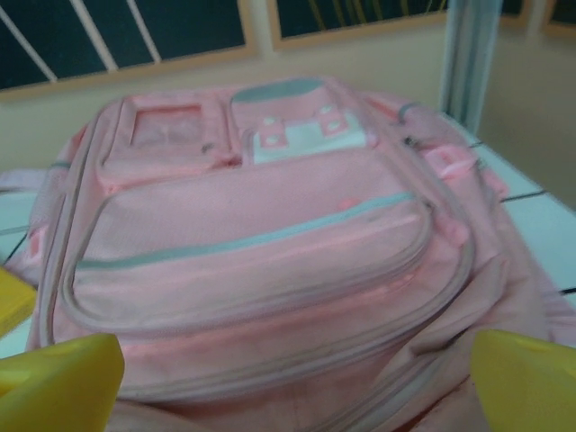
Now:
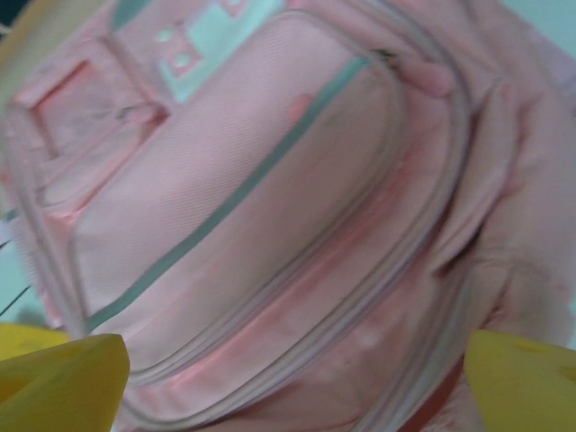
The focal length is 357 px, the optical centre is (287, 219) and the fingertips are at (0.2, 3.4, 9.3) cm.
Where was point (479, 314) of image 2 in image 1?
[440, 386]
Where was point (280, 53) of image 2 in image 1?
[350, 168]
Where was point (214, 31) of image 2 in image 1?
[306, 136]
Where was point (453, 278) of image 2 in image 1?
[426, 356]
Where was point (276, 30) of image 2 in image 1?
[354, 155]
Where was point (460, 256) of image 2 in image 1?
[435, 349]
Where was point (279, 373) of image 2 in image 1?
[232, 385]
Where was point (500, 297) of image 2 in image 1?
[461, 383]
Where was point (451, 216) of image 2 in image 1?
[435, 323]
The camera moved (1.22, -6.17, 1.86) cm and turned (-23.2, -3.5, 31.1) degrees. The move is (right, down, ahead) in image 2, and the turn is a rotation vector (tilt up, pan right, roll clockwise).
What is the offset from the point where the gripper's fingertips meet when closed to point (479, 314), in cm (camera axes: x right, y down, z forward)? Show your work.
Match in image 1: (440, 386)
Lens distortion: small
Without the rotation = (440, 386) rotated by (23.2, 3.5, -31.1) degrees = (483, 136)
Parallax in y = 136 - 314 = -178 px
Pixels from centre = 136 - 219 = -83 px
Depth = (focal length × move down - pixels from centre × move ahead) / parallax = (357 × (-6.17) - (-83) × 1.86) / (-178) = (-2202.69 - (-154.38)) / (-178) = -2048.31 / (-178) = 11.5 cm
Right of the camera = (x - centre x) × depth / focal length = (479 - 287) × 11.5 / 357 = 6.2 cm
Down from the camera = (y - centre y) × depth / focal length = (314 - 219) × 11.5 / 357 = 3.1 cm
From the fingertips = (right, down, depth) - fingertips = (6.2, 3.1, 11.5) - (0.2, 3.4, 9.3) = (6.0, -0.3, 2.2) cm
If I closed now, would that point be between the fingertips? no
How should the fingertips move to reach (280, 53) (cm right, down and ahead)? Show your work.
Match in image 1: (350, 168)
Lens distortion: small
Without the rotation = (350, 168) rotated by (23.2, 3.5, -31.1) degrees = (299, -31)
Parallax in y = -31 - 53 = -84 px
Pixels from centre = -31 - 219 = -250 px
Depth = (focal length × move down - pixels from centre × move ahead) / parallax = (357 × (-6.17) - (-250) × 1.86) / (-84) = (-2202.69 - (-465)) / (-84) = -1737.69 / (-84) = 20.7 cm
Right of the camera = (x - centre x) × depth / focal length = (280 - 287) × 20.7 / 357 = -0.4 cm
Down from the camera = (y - centre y) × depth / focal length = (53 - 219) × 20.7 / 357 = -9.6 cm
From the fingertips = (right, down, depth) - fingertips = (-0.4, -9.6, 20.7) - (0.2, 3.4, 9.3) = (-0.6, -13.0, 11.4) cm
If I closed now, would that point be between the fingertips? no
